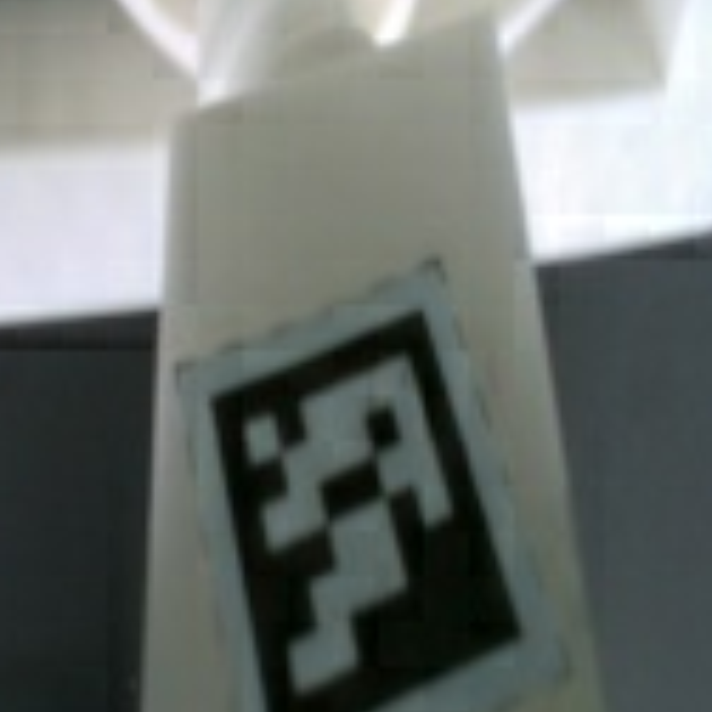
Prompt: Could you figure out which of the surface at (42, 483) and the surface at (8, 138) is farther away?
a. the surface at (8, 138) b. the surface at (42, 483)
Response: b

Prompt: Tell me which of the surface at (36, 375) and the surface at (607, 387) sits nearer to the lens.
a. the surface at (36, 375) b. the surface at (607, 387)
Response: a

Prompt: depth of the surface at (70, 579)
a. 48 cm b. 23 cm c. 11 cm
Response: b

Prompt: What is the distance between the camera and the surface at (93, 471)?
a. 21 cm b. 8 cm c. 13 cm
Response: a

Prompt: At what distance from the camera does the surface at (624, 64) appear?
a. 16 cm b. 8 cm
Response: a

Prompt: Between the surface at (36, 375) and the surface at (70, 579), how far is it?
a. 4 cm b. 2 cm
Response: a

